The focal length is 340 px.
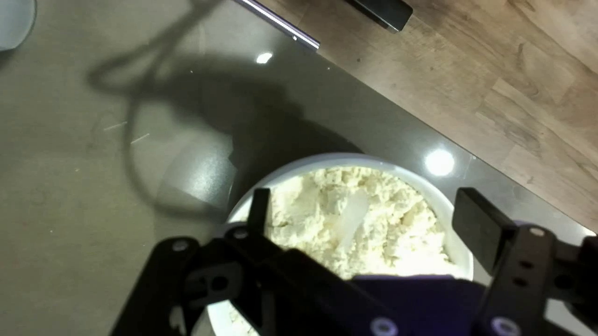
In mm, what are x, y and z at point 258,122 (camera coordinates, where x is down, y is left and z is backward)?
(-33, 31, -248)

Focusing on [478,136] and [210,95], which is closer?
[210,95]

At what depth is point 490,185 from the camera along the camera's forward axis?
28.2 centimetres

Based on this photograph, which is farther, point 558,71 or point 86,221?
point 558,71

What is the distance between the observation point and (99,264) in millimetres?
259

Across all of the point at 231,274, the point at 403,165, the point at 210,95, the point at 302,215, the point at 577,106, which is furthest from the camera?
the point at 577,106

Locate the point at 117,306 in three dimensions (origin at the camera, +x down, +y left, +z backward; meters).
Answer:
(0.109, 0.144, -0.269)

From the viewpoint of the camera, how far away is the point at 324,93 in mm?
248

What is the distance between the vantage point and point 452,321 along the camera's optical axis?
80 mm

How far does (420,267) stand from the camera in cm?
21.3

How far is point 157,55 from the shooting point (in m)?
0.229

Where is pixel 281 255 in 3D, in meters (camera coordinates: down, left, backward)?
(0.024, 0.006, -0.096)

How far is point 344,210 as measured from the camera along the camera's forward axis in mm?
199

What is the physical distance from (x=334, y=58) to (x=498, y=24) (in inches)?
23.02

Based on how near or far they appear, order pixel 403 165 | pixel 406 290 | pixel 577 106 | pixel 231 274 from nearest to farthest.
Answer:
1. pixel 406 290
2. pixel 231 274
3. pixel 403 165
4. pixel 577 106

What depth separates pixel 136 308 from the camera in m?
0.083

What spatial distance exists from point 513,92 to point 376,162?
1318 mm

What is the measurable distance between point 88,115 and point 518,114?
1.427 meters

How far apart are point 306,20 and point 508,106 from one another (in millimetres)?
805

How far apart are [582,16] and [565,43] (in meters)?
0.098

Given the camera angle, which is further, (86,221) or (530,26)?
(530,26)

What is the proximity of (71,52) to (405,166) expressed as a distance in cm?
24.8

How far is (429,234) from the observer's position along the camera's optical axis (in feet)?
0.692
